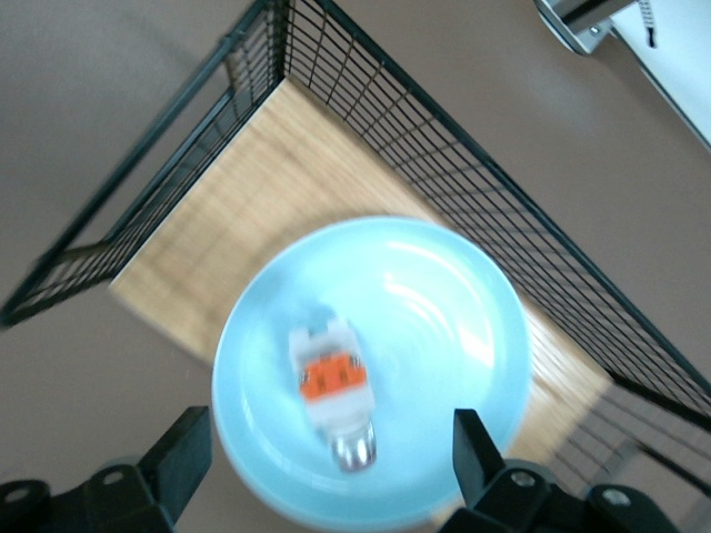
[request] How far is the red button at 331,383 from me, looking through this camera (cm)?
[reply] It's about 22.1 centimetres away.
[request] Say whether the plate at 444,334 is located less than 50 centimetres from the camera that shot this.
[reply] Yes
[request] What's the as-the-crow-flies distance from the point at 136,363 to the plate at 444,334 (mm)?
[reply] Just about 289 millimetres.
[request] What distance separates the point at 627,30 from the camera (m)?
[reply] Its depth is about 0.410 metres.
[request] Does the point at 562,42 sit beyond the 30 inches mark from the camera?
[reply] No
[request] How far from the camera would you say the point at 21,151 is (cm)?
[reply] The point at 21,151 sits about 35.0 centimetres away.
